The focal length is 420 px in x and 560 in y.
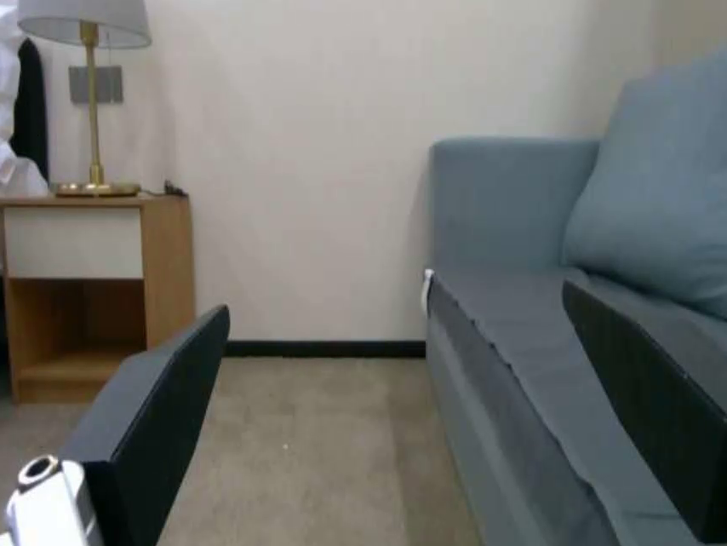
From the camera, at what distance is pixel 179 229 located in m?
1.34

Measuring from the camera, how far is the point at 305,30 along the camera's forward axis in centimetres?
138.3

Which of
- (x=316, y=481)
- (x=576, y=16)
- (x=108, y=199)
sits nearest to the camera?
(x=316, y=481)

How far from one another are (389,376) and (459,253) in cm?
37.6

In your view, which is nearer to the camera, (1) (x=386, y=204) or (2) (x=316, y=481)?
(2) (x=316, y=481)

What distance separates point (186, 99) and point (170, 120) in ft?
0.25

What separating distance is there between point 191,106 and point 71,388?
2.453ft

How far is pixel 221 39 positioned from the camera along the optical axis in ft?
4.55

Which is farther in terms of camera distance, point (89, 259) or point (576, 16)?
point (576, 16)

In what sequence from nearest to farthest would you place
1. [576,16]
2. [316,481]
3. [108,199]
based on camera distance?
[316,481] → [108,199] → [576,16]

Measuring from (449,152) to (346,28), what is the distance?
0.47 m

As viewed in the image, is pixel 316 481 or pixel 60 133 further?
pixel 60 133

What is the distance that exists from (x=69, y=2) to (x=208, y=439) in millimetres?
904

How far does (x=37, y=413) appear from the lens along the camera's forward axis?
1.13 m

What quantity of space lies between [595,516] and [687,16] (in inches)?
56.98

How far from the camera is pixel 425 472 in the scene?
0.94 m

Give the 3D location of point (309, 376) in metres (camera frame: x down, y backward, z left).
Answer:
(0.251, -1.374, 0.176)

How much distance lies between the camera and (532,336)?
0.62 meters

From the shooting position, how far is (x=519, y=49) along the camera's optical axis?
1395mm

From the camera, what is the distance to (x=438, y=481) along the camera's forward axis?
91.3 cm

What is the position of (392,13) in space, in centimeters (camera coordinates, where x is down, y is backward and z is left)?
(-65.1, -137.7, -9.8)

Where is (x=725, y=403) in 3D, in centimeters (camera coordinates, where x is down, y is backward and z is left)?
(1.8, -7.5, -6.5)

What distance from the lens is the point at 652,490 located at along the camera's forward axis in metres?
0.32
